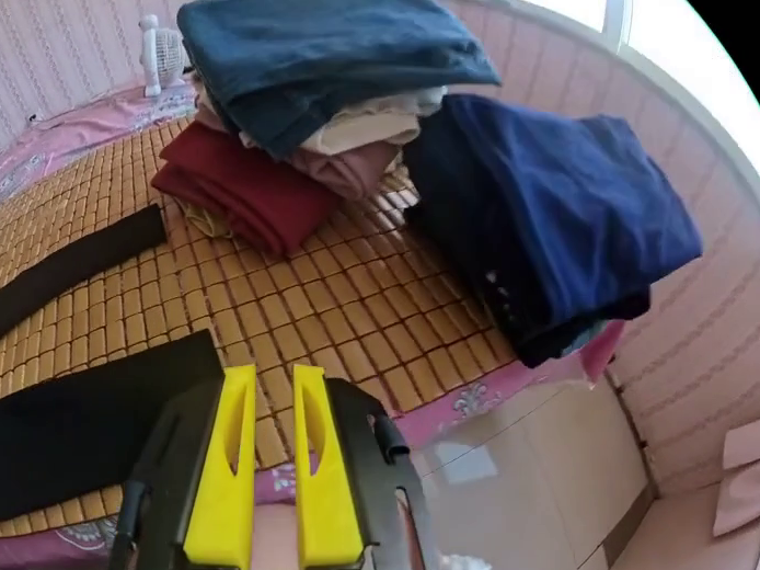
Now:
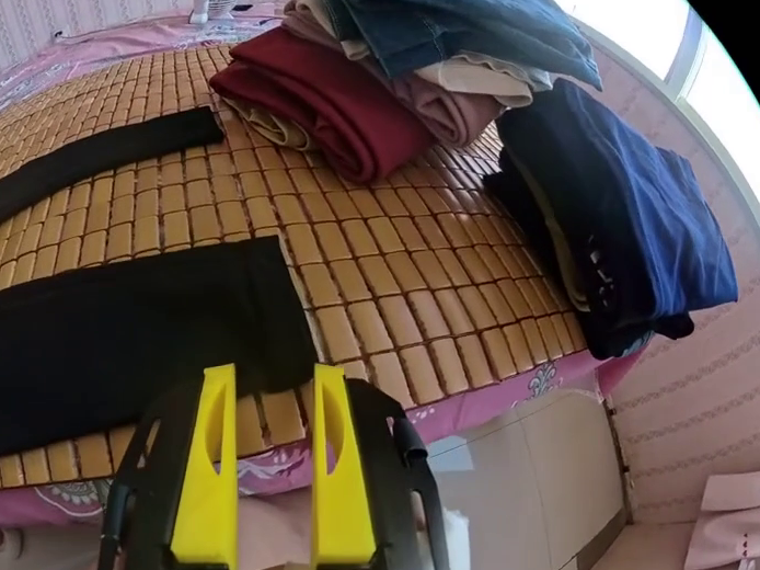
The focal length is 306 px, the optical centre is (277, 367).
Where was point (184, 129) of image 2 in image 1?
[138, 233]
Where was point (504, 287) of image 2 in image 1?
[415, 323]
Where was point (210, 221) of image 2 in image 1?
[159, 321]
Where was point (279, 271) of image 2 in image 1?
[213, 356]
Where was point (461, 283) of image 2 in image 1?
[371, 330]
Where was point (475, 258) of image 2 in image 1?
[385, 302]
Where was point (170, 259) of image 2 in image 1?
[133, 357]
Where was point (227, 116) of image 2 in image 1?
[172, 210]
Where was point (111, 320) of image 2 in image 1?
[96, 409]
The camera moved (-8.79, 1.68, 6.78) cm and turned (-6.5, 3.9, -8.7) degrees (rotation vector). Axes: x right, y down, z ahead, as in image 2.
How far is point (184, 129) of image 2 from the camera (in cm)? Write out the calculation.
In image 1: (138, 233)
Lens distortion: too large to triangulate
Estimated depth ~ 31.1 cm
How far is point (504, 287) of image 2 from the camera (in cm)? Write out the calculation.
In image 1: (415, 323)
Lens distortion: too large to triangulate
Estimated depth ~ 24.6 cm
